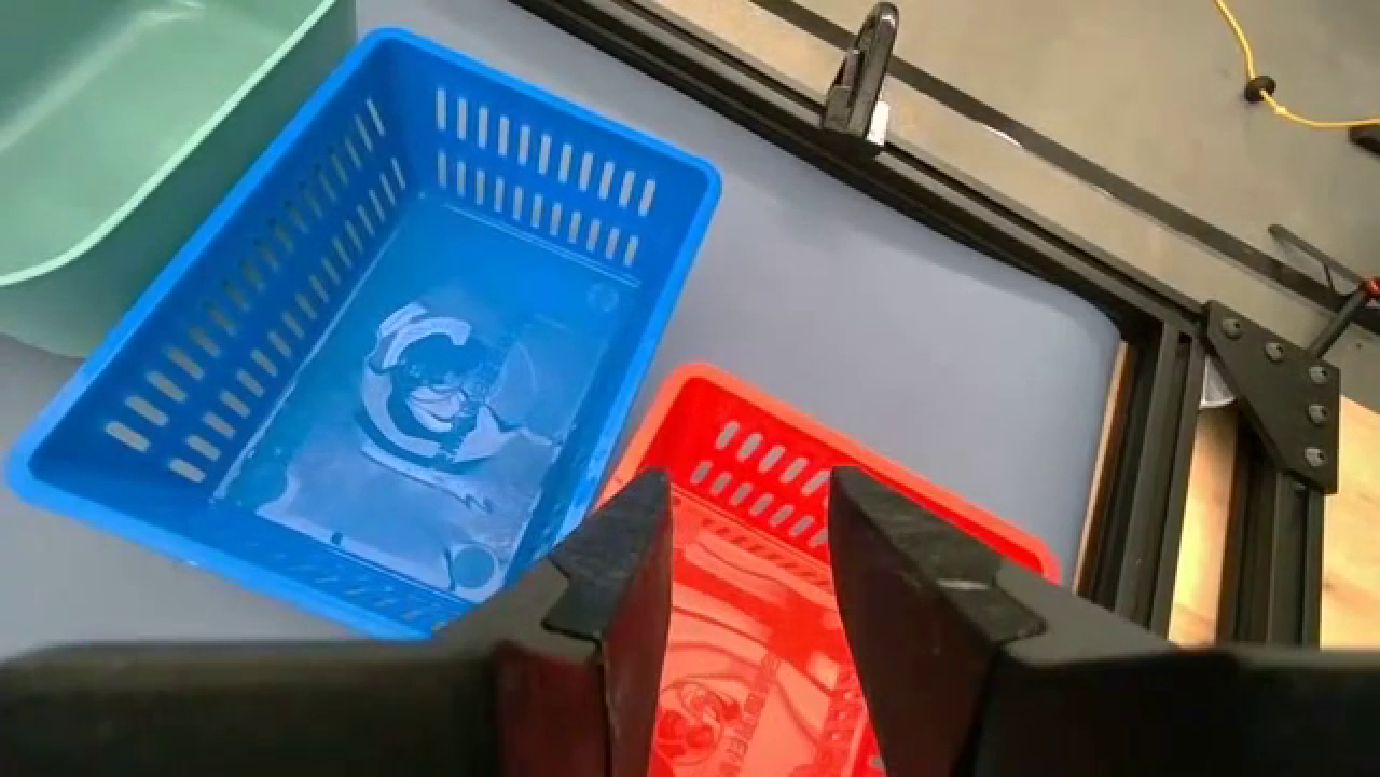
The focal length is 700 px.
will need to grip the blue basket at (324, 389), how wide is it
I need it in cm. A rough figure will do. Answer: 11
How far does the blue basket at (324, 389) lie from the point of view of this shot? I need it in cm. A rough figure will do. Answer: 21
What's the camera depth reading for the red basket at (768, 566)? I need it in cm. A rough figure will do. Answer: 22
